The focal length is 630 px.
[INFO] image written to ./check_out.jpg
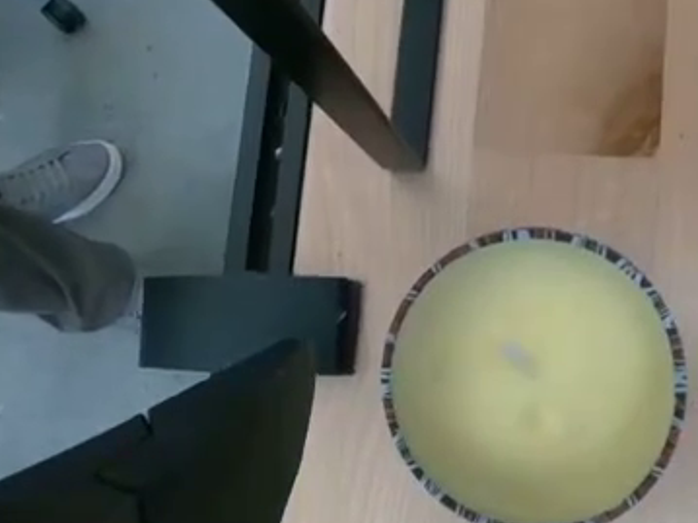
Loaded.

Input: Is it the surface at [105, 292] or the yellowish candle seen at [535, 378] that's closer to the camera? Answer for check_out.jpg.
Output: The yellowish candle seen at [535, 378] is in front.
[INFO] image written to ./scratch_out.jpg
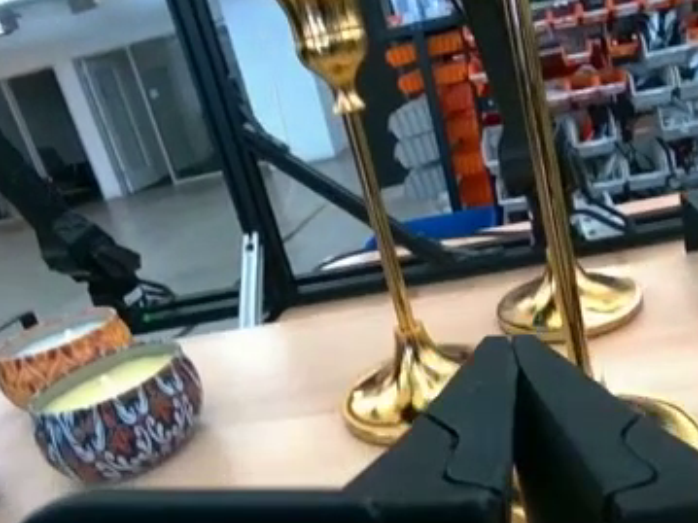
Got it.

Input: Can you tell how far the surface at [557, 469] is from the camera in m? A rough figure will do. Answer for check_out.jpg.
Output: Approximately 0.11 m.
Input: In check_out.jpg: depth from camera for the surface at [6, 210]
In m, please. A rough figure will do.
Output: 0.91 m.
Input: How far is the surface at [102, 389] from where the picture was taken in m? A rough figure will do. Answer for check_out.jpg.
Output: Approximately 1.14 m.
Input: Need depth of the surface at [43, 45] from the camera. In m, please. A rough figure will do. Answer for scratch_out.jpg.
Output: Roughly 5.13 m.
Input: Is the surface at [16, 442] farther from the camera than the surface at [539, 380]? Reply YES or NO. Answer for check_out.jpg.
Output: YES
